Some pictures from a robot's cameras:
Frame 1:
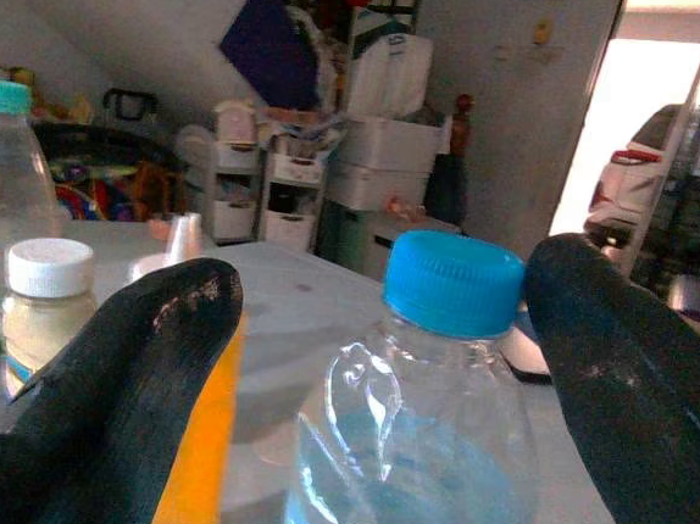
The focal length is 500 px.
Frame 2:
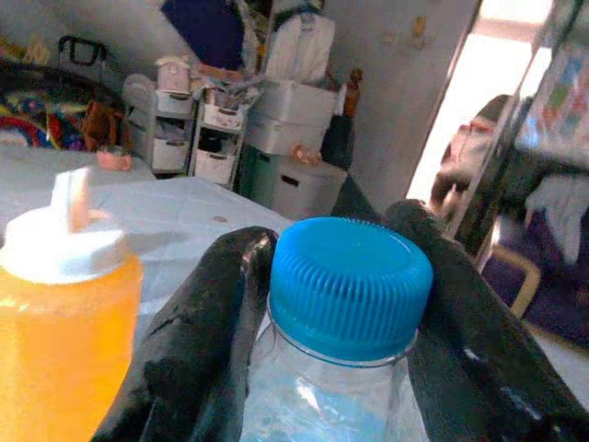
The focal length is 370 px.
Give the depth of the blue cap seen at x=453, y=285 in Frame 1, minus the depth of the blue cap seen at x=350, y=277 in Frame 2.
0.031 m
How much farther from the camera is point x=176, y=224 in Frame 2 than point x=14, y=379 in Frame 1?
0.281 m
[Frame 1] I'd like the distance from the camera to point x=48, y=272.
0.242 m
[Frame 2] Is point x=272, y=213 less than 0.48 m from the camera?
no
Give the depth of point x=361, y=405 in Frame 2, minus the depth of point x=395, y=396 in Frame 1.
-0.030 m
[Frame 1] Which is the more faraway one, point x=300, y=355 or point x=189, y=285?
point x=300, y=355
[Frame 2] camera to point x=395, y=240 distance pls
0.080 m
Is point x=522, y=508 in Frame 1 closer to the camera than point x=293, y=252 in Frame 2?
no
